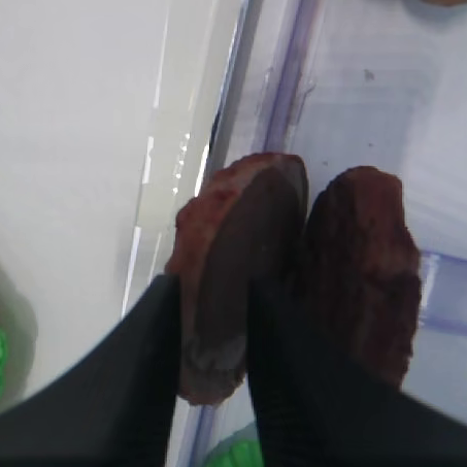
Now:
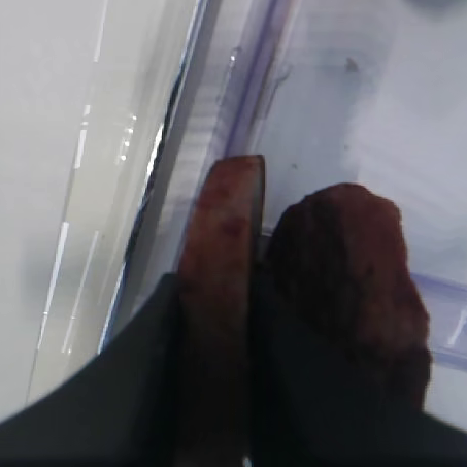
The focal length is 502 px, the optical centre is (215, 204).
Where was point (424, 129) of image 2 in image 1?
[438, 125]
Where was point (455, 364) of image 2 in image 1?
out of view
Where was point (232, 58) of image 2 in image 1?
[266, 77]
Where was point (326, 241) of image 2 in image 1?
[344, 210]
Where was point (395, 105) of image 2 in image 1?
[410, 106]
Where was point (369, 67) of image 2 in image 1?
[384, 75]
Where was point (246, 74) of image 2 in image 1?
[279, 89]
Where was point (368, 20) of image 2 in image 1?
[380, 37]
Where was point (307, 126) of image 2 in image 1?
[334, 128]
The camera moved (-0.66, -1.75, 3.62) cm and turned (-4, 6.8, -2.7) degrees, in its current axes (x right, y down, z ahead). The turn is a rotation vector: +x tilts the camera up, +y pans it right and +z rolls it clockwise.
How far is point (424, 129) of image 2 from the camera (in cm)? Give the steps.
Same point in image 1: (438, 125)
Lens distortion: small
With the camera's turn undone = (438, 125) rotated by (4, -6.8, 2.7) degrees = (376, 102)
Disparity in x = 376 - 424 = -48 px
Pixels from centre = 376 - 215 = 161 px
Depth = (focal length × move right - pixels from centre × move ahead) / disparity = (502 × (-0.66) - 161 × 3.62) / (-48) = (-331.32 - 582.82) / (-48) = -914.14 / (-48) = 19.0 cm
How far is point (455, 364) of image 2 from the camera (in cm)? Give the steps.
Same point in image 1: out of view, so can't triangulate
Depth ≈ 21.1 cm
